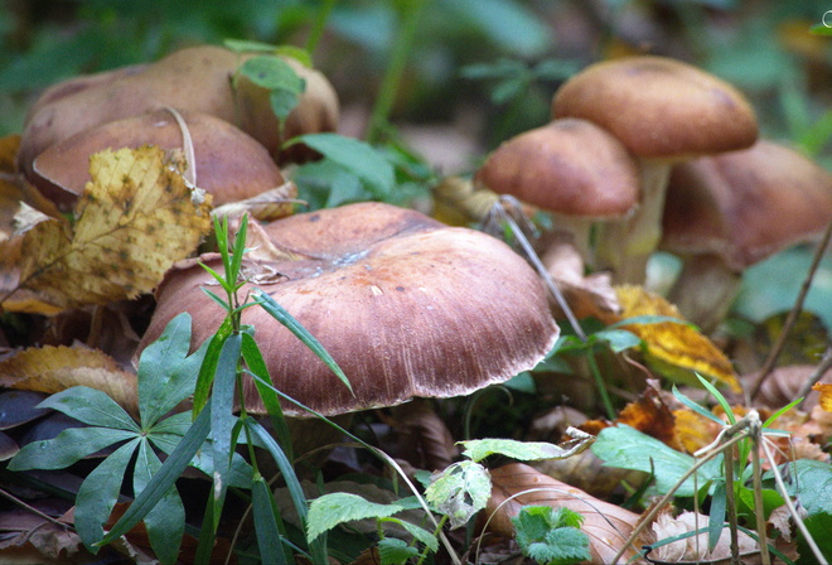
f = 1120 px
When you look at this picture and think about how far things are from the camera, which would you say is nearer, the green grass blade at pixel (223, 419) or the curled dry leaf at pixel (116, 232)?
green grass blade
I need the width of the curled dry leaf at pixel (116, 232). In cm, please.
3.8
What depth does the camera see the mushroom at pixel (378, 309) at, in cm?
26.5
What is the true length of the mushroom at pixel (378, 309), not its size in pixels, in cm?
9.6
